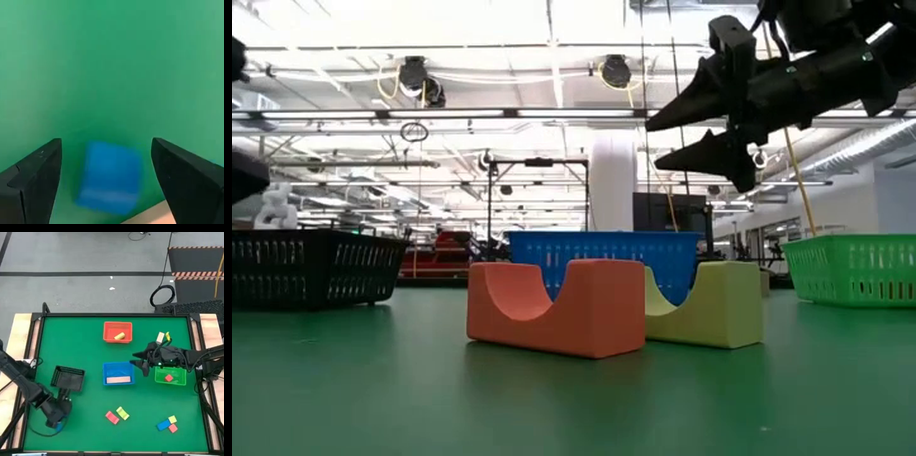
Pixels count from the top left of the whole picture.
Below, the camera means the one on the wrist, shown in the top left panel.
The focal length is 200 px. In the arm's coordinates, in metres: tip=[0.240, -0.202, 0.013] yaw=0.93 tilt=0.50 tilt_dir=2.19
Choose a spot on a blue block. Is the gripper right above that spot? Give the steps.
Blue block: at (110, 177)
Where the gripper would land: (100, 148)
Offset right in the image ≈ 0.005 m
Offset up in the image ≈ -0.017 m
Image right, in the arm's axes = (cos(yaw), sin(yaw)) = (cos(0.93), sin(0.93)) = (0.598, 0.802)
Image up, in the arm's axes = (-sin(yaw), cos(yaw)) = (-0.802, 0.598)
Move = offset right × image right + offset up × image up = 0.005 × (0.598, 0.802) + (-0.017) × (-0.802, 0.598) = (0.017, -0.006) m
Goal = tip + move = (0.240, -0.202) + (0.017, -0.006) = (0.257, -0.208) m
Distance to move = √(0.017² + (-0.006)²) = 0.018 m
Lined up (within 0.02 m)? 0.018 < 0.02, so yes
